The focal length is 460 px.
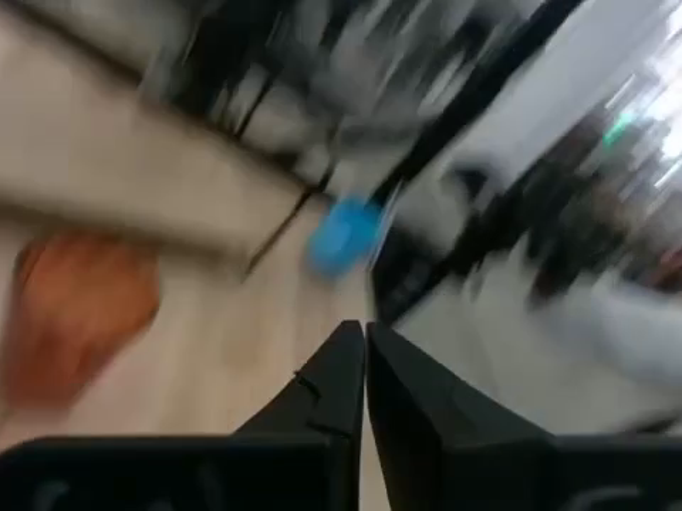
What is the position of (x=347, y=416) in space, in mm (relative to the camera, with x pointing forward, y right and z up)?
(62, 1, -22)

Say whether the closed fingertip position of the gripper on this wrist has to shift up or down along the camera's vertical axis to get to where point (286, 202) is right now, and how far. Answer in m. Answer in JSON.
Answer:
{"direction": "up", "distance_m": 0.085}

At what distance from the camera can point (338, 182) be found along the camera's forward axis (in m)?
0.665

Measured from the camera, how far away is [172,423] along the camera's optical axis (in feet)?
1.094

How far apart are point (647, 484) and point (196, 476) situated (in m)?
0.035

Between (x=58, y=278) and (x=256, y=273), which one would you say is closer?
(x=58, y=278)

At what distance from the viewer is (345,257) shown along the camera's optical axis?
1.750 feet

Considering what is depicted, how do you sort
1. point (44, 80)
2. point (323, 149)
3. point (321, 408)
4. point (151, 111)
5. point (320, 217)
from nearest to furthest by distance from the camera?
1. point (321, 408)
2. point (44, 80)
3. point (151, 111)
4. point (320, 217)
5. point (323, 149)

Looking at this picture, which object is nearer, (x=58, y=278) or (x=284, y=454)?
(x=284, y=454)

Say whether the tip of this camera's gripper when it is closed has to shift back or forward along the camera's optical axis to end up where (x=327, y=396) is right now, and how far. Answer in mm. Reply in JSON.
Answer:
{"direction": "back", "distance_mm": 42}

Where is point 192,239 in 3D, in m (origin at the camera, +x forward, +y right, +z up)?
(0.441, -0.145, 0.016)

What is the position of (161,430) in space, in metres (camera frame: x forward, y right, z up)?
(0.326, -0.131, -0.127)

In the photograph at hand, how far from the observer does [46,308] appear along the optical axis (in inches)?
9.41

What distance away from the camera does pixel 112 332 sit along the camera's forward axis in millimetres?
255

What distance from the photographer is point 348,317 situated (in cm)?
51.8

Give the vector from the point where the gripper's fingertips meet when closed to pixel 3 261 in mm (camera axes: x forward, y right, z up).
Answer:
(212, -252, 16)

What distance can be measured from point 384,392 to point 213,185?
1.489 ft

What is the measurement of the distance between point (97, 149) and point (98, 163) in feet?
0.057

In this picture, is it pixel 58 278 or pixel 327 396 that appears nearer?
pixel 327 396

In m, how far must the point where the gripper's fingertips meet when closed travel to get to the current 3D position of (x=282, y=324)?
0.351

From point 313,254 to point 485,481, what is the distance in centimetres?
49.5

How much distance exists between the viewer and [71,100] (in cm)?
43.6

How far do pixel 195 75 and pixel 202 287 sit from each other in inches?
11.02

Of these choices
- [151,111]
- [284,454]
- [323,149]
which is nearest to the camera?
[284,454]

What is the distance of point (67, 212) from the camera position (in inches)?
14.75

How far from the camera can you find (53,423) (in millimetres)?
286

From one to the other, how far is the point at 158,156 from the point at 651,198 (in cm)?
270.6
